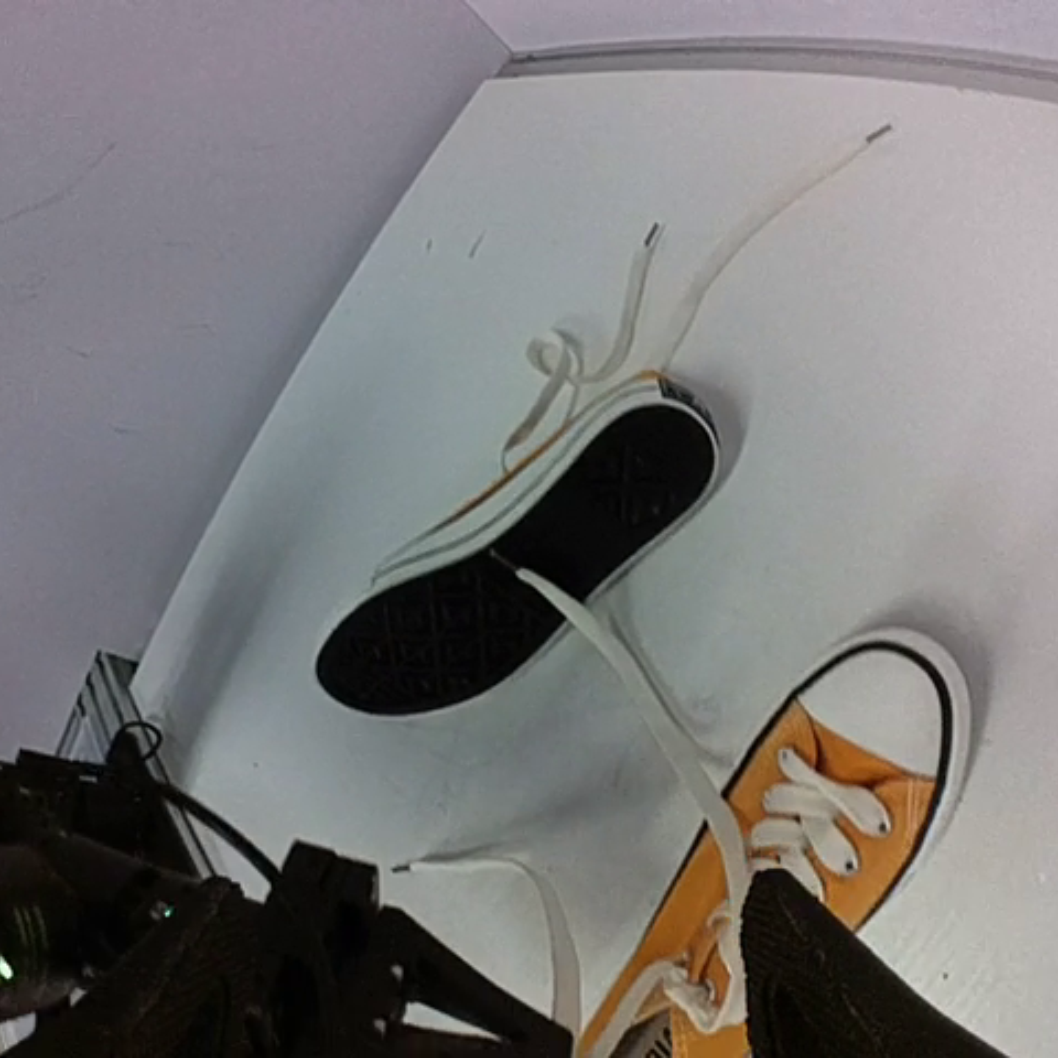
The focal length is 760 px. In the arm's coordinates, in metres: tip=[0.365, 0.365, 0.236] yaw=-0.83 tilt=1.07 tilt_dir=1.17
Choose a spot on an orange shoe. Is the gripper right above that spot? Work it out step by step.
Orange shoe: pixel (845, 792)
Going straight down, the gripper lands at: (833, 871)
Offset right in the picture ≈ 0.007 m
Offset up in the picture ≈ 0.026 m
Picture right, in the arm's axes = (cos(yaw), sin(yaw)) = (cos(-0.83), sin(-0.83)) = (0.675, -0.738)
Picture up, in the arm's axes = (-sin(yaw), cos(yaw)) = (0.738, 0.675)
Move = offset right · picture right + offset up · picture up = 0.007 · (0.675, -0.738) + 0.026 · (0.738, 0.675) = (0.024, 0.012) m
Goal = tip + move = (0.365, 0.365) + (0.024, 0.012) = (0.389, 0.377) m
Distance to move = √(0.024² + 0.012²) = 0.027 m
Lined up (within 0.02 m)? 0.027 ≥ 0.02, so no
